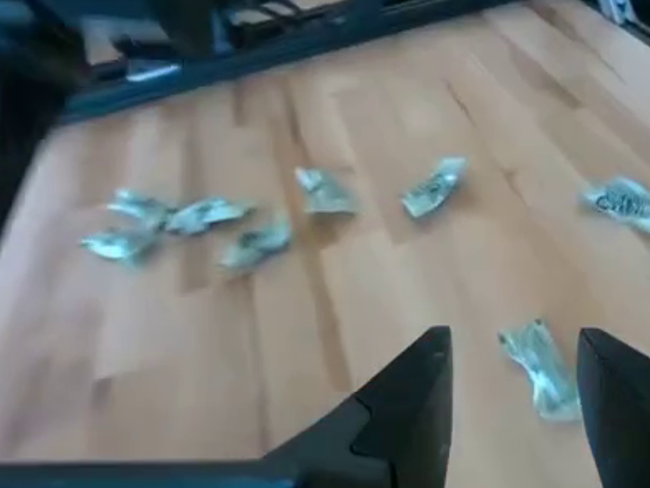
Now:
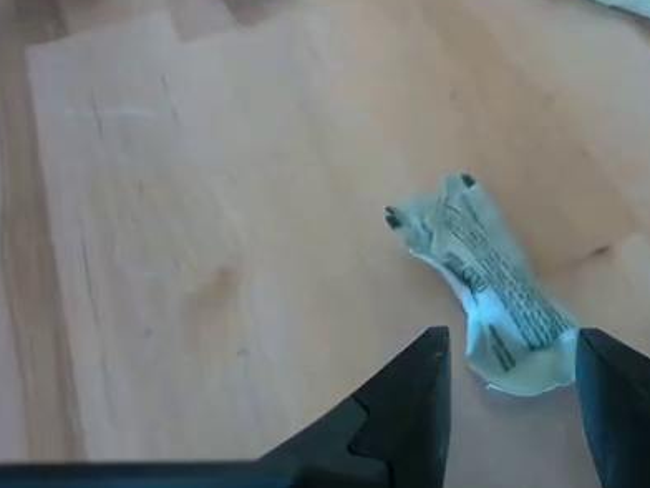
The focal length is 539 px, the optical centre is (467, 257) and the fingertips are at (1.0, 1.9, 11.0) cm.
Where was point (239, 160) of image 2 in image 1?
[425, 308]
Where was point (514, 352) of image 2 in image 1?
[555, 402]
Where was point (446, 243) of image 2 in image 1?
[525, 351]
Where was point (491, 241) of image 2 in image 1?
[547, 351]
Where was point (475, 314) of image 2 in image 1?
[537, 383]
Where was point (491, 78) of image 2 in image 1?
[553, 265]
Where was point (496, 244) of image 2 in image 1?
[549, 352]
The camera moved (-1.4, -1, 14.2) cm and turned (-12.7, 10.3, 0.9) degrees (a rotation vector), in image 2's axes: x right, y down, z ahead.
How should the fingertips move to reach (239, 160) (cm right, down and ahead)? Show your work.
Match in image 1: (425, 308)
Lens distortion: small
Corrected for the turn = (425, 308) rotated by (12.7, -10.3, -0.9) degrees = (324, 189)
Disparity in x = 324 - 239 = 85 px
Pixels from centre = 324 - 467 = -143 px
Depth = (focal length * move right - pixels from centre * move ahead) / disparity = (539 * (-1.4) - (-143) * 14.2) / 85 = (-754.6 - (-2030.6)) / 85 = 1276 / 85 = 15.0 cm
Right of the camera = (x - centre x) * depth / focal length = (239 - 467) * 15.0 / 539 = -6.3 cm
Down from the camera = (y - centre y) * depth / focal length = (160 - 257) * 15.0 / 539 = -2.7 cm
Offset = (right, down, depth) - fingertips = (-6.3, -2.7, 15.0) - (1.0, 1.9, 11.0) = (-7.3, -4.6, 4.0) cm
Between the fingers? no
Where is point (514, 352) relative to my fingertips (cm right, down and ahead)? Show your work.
Match in image 1: (555, 402)
Lens distortion: small
Corrected for the turn = (555, 402) rotated by (12.7, -10.3, -0.9) degrees = (457, 277)
Disparity in y = 277 - 352 = -75 px
Pixels from centre = 277 - 257 = 20 px
Depth = (focal length * move down - pixels from centre * move ahead) / disparity = (539 * (-1) - 20 * 14.2) / (-75) = (-539 - 284) / (-75) = -823 / (-75) = 11.0 cm
Right of the camera = (x - centre x) * depth / focal length = (514 - 467) * 11.0 / 539 = 1.0 cm
Down from the camera = (y - centre y) * depth / focal length = (352 - 257) * 11.0 / 539 = 1.9 cm
Offset = (right, down, depth) - fingertips = (1.0, 1.9, 11.0) - (1.0, 1.9, 11.0) = (0.0, 0.0, 0.0) cm
Between the fingers? yes
